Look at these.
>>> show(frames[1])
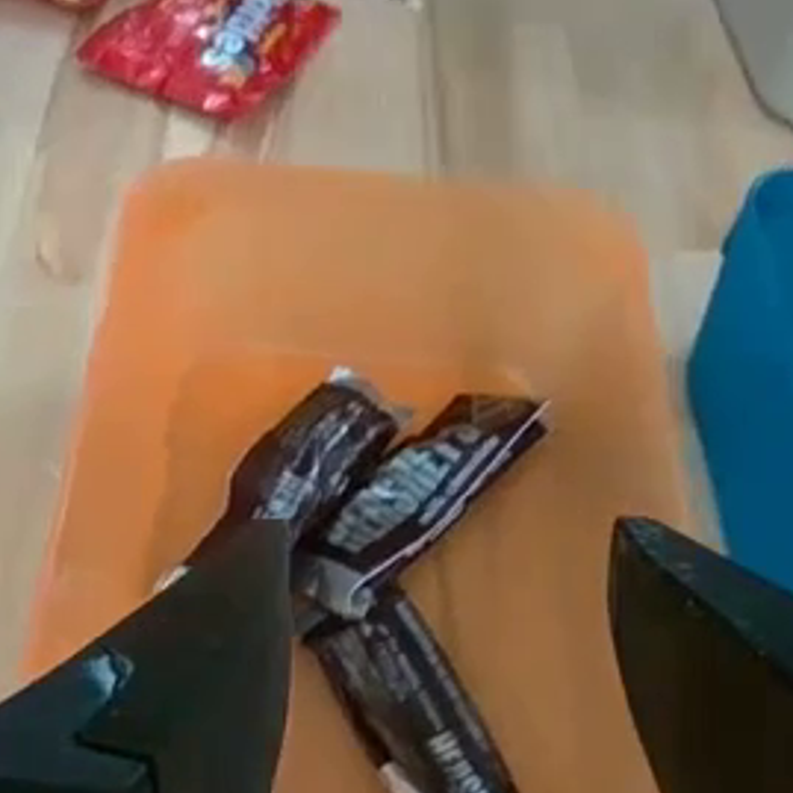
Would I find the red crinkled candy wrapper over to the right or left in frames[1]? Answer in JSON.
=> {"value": "left"}
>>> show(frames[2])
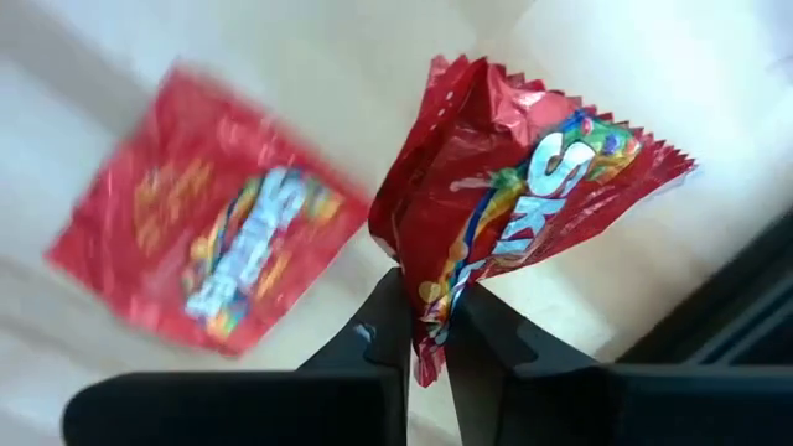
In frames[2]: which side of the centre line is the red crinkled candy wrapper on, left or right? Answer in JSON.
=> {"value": "left"}
